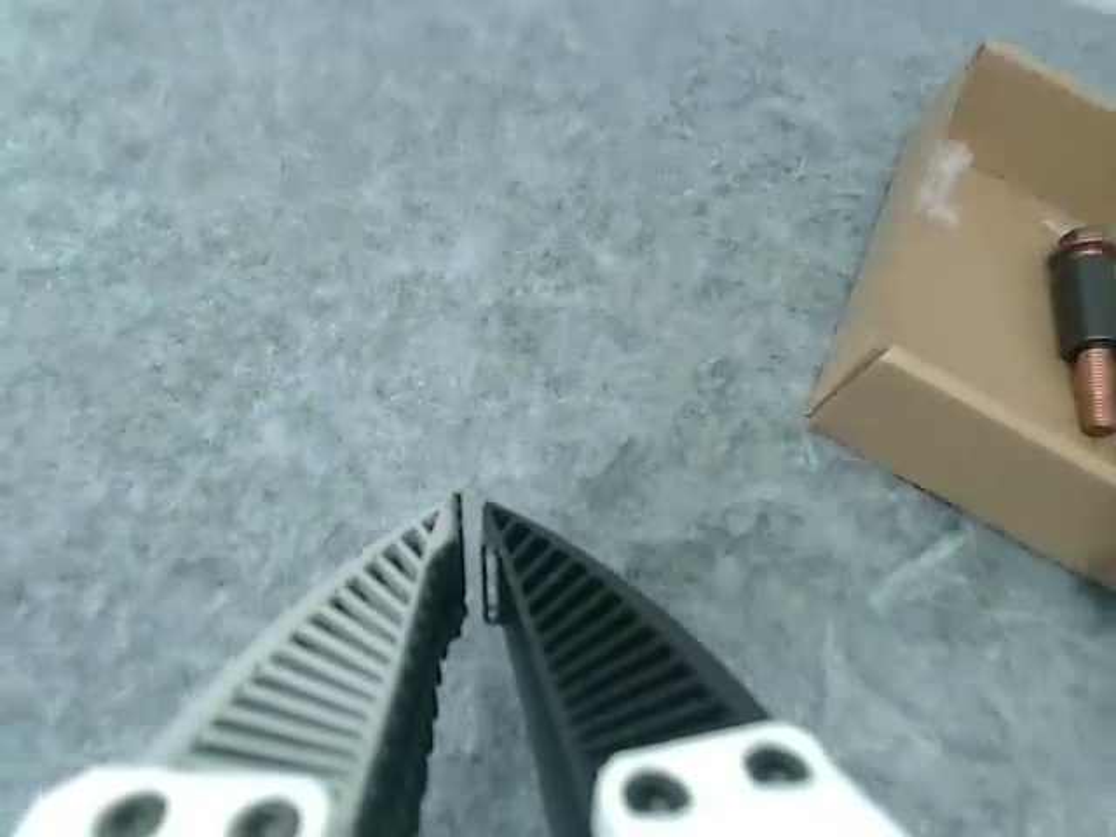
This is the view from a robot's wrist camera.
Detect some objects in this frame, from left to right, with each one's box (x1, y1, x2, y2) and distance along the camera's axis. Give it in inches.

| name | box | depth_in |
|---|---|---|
| brown cardboard box | [809, 44, 1116, 586] | 9.6 |
| black copper bolt | [1050, 228, 1116, 438] | 10.3 |

